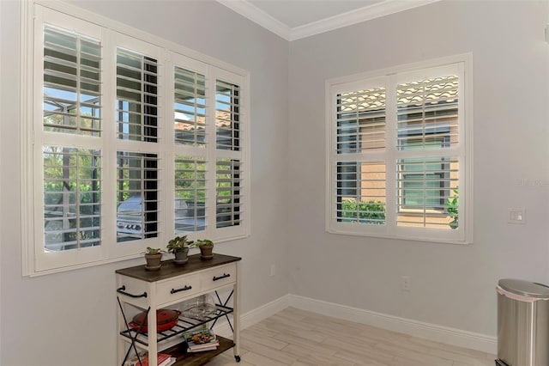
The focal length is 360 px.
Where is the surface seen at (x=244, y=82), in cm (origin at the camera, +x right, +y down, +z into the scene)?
(-28, -96, 343)

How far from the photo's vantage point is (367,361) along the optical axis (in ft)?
9.07

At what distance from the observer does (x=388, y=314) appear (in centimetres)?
338

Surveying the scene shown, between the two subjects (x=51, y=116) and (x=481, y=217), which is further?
(x=481, y=217)

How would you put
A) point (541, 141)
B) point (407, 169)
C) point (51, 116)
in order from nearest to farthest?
point (51, 116) < point (541, 141) < point (407, 169)

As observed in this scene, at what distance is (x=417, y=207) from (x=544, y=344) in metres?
1.30

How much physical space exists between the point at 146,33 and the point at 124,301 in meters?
1.83

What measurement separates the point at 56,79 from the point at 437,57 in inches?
115

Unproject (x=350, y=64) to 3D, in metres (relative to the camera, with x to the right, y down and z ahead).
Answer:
(0.76, -1.20, 3.61)

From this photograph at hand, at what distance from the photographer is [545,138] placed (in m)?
2.67

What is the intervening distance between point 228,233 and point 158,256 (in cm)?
95

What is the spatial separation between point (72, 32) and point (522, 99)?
10.5 feet

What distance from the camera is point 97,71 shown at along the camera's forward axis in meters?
2.24

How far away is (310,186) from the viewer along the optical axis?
12.8 ft

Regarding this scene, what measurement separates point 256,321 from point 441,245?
1.87 metres

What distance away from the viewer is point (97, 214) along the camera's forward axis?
226 cm

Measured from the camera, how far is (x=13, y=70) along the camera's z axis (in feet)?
6.19

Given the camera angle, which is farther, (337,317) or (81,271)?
(337,317)

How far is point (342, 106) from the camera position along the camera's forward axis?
12.1 ft

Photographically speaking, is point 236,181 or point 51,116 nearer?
point 51,116

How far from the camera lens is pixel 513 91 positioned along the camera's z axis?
2787 mm

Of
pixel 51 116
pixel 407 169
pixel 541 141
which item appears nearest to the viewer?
pixel 51 116

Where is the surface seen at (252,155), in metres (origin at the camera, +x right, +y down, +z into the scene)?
(-0.22, -0.27, 3.52)
